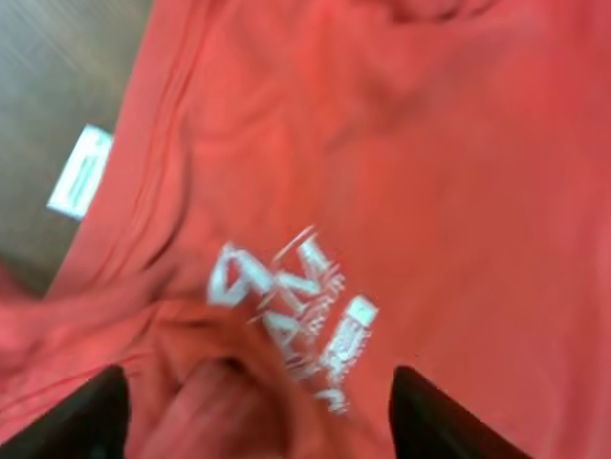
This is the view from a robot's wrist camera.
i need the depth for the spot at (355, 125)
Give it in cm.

22.3

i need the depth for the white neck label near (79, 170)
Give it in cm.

16.9

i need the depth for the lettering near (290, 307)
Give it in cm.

20.5

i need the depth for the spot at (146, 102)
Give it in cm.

17.9

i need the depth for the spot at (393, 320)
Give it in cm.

23.1

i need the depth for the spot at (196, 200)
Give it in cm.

19.0

